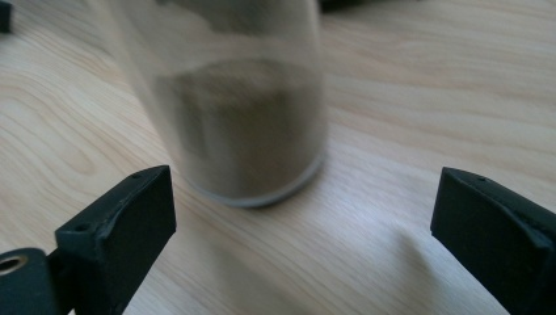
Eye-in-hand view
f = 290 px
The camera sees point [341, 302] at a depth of 0.108 metres.
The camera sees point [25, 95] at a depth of 0.182 metres.
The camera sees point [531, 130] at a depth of 0.138 metres.
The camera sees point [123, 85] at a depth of 0.181 metres.
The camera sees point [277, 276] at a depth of 0.115 metres.
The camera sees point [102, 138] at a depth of 0.160 metres.
